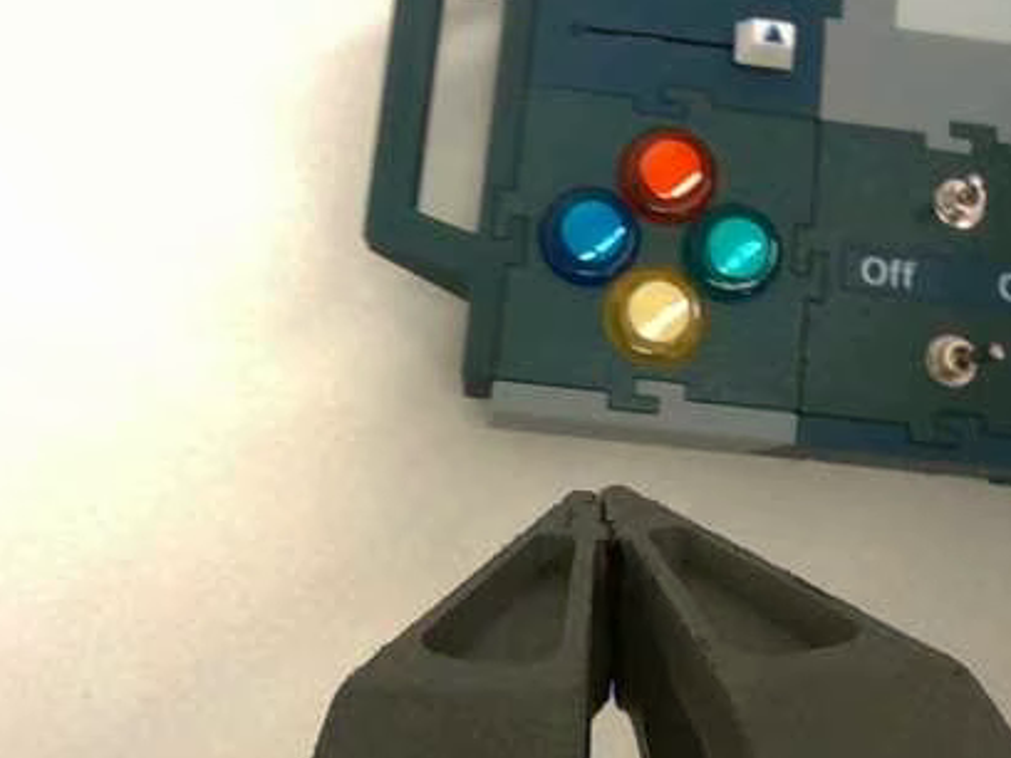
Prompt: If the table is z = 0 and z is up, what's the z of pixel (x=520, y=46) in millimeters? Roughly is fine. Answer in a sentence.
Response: It's 86 millimeters up.

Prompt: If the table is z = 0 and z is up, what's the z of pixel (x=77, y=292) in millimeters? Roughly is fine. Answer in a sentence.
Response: It's 0 millimeters up.

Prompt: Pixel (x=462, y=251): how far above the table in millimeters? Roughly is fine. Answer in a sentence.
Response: Its height is 86 millimeters.

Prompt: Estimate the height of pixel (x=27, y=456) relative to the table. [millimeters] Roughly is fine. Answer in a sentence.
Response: It's 0 millimeters up.

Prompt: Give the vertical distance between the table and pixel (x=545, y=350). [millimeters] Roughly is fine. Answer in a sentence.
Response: It's 86 millimeters up.

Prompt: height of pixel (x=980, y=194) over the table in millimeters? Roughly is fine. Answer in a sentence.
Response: Its height is 88 millimeters.

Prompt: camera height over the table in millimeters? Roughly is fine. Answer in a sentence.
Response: The camera is at 428 millimeters.

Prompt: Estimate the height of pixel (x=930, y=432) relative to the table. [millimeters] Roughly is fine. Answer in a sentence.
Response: Its height is 86 millimeters.

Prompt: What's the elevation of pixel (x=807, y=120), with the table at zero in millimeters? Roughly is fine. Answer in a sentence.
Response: Its height is 86 millimeters.

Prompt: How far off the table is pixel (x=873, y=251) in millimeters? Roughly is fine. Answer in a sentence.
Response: Its height is 86 millimeters.

